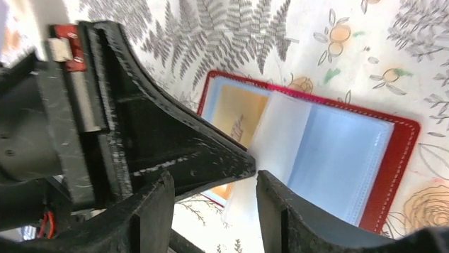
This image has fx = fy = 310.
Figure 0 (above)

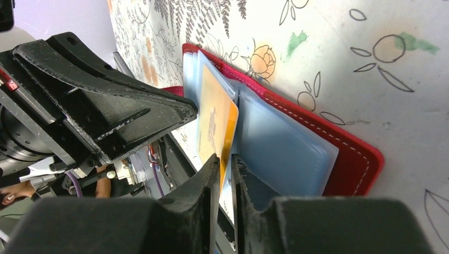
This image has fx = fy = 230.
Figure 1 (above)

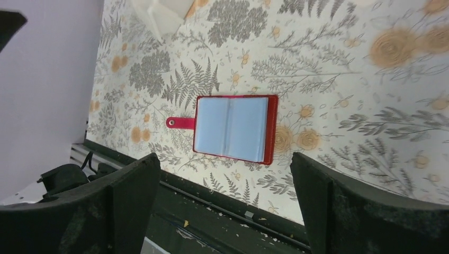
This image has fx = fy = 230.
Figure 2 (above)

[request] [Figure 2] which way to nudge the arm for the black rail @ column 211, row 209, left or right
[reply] left
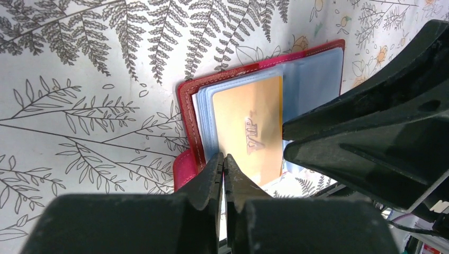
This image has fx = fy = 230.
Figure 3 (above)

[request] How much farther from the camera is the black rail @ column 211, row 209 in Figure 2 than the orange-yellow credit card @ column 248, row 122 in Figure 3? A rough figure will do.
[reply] 10 inches
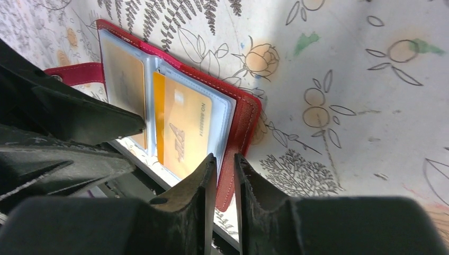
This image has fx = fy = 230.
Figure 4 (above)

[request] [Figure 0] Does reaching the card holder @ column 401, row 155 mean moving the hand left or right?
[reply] right
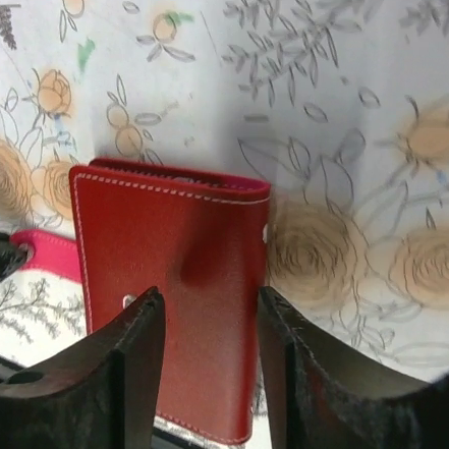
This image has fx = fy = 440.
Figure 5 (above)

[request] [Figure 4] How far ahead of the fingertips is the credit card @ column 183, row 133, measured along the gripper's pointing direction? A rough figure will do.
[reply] ~1 inch
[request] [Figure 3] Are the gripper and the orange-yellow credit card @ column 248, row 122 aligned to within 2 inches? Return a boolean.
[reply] true
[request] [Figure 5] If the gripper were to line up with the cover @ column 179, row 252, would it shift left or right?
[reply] left
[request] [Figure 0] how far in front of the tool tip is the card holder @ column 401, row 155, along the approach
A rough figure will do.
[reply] ~1 inch
